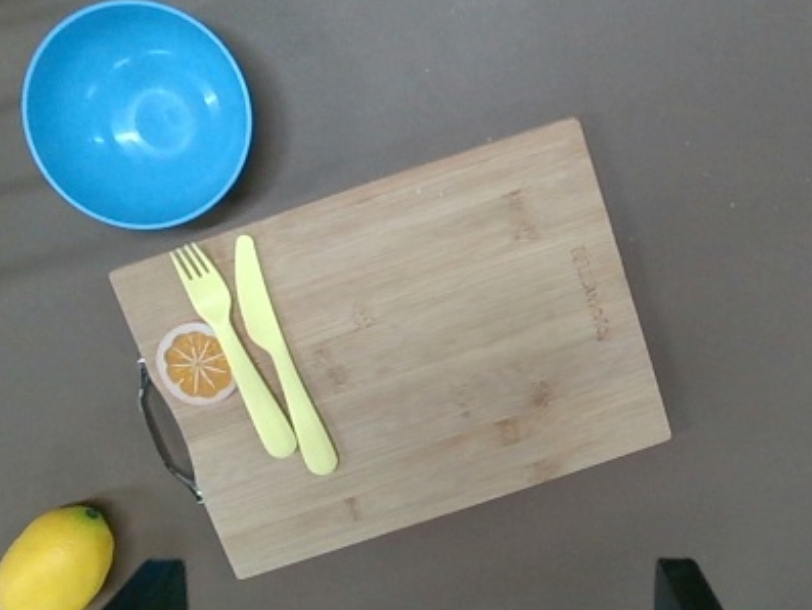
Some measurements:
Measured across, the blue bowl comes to 13.2 centimeters.
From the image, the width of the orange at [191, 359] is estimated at 4.6 centimeters.
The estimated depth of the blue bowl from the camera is 50.6 centimeters.
